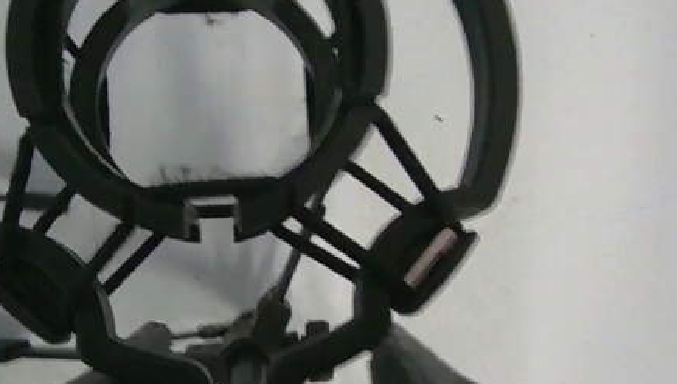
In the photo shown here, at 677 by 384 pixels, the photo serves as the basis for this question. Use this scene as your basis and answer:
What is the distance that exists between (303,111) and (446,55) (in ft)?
0.210

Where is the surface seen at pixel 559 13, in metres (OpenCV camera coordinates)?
(0.091, -0.074, 0.297)

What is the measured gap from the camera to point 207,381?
98 mm

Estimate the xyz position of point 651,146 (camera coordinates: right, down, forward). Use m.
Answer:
(0.133, -0.018, 0.304)

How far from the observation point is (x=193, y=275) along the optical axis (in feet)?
0.912

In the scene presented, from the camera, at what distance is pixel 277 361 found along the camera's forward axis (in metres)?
0.101

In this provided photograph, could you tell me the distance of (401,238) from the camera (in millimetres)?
112

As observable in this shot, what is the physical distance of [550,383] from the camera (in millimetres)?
301

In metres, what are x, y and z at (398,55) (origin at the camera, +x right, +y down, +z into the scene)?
(0.024, -0.056, 0.288)

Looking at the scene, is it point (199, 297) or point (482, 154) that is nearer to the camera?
point (482, 154)

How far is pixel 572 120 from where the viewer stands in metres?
0.299

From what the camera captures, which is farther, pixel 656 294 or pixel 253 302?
pixel 656 294

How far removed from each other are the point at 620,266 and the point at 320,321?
0.440ft

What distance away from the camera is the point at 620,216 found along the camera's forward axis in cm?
30.3

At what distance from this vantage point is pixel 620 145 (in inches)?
11.91

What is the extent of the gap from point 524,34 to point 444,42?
0.110 ft

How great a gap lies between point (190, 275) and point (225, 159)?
0.169ft

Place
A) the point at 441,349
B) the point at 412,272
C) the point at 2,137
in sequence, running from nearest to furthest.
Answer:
1. the point at 412,272
2. the point at 2,137
3. the point at 441,349

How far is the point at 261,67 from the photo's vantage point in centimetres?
28.0

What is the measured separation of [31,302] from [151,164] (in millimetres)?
187

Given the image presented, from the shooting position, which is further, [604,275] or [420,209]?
[604,275]

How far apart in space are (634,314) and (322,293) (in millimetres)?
140

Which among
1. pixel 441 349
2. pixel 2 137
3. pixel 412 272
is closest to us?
pixel 412 272
